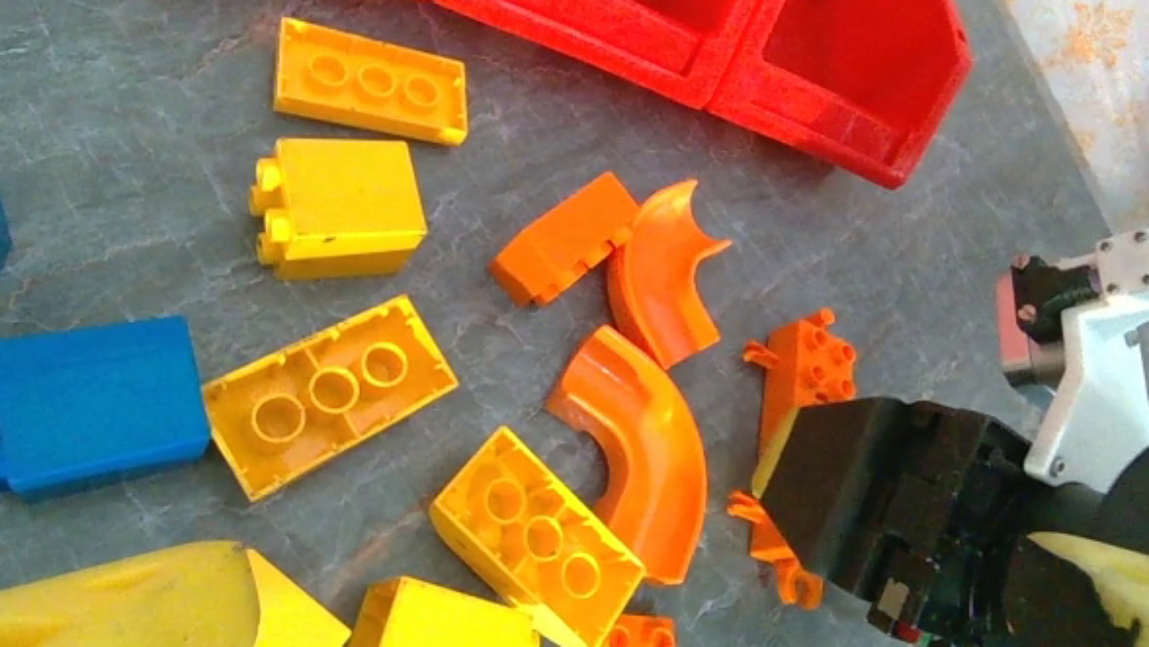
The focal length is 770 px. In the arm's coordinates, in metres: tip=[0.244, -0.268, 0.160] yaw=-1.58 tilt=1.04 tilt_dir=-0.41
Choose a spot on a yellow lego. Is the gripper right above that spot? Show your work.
Yellow lego: pixel (505, 515)
Spot straight below the gripper: (358, 628)
Offset right in the picture ≈ 0.041 m
Offset up in the picture ≈ 0.032 m
Picture right, in the arm's axes = (cos(yaw), sin(yaw)) = (cos(-1.58), sin(-1.58)) = (-0.009, -1.000)
Picture up, in the arm's axes = (-sin(yaw), cos(yaw)) = (1.000, -0.009)
Move = offset right * picture right + offset up * picture up = 0.041 * (-0.009, -1.000) + 0.032 * (1.000, -0.009) = (0.032, -0.041) m
New position = tip + move = (0.244, -0.268) + (0.032, -0.041) = (0.276, -0.309) m
Length of the move = sqrt(0.032^2 + (-0.041)^2) = 0.052 m
Lined up (within 0.02 m)? 0.052 >= 0.02, so no
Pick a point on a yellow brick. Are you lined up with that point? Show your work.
Yellow brick: pixel (305, 403)
Spot straight below the gripper: (358, 628)
Offset right in the picture ≈ -0.020 m
Offset up in the picture ≈ 0.056 m
Picture right, in the arm's axes = (cos(yaw), sin(yaw)) = (cos(-1.58), sin(-1.58)) = (-0.009, -1.000)
Picture up, in the arm's axes = (-sin(yaw), cos(yaw)) = (1.000, -0.009)
Move = offset right * picture right + offset up * picture up = -0.020 * (-0.009, -1.000) + 0.056 * (1.000, -0.009) = (0.056, 0.019) m
New position = tip + move = (0.244, -0.268) + (0.056, 0.019) = (0.300, -0.249) m
Length of the move = sqrt(0.056^2 + 0.019^2) = 0.059 m
Lined up (within 0.02 m)? 0.059 >= 0.02, so no
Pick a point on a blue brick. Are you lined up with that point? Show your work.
Blue brick: pixel (102, 403)
Spot straight below the gripper: (358, 628)
Offset right in the picture ≈ -0.063 m
Offset up in the picture ≈ 0.045 m
Picture right, in the arm's axes = (cos(yaw), sin(yaw)) = (cos(-1.58), sin(-1.58)) = (-0.009, -1.000)
Picture up, in the arm's axes = (-sin(yaw), cos(yaw)) = (1.000, -0.009)
Move = offset right * picture right + offset up * picture up = -0.063 * (-0.009, -1.000) + 0.045 * (1.000, -0.009) = (0.046, 0.063) m
New position = tip + move = (0.244, -0.268) + (0.046, 0.063) = (0.290, -0.205) m
Length of the move = sqrt(0.046^2 + 0.063^2) = 0.078 m
Lined up (within 0.02 m)? 0.078 >= 0.02, so no
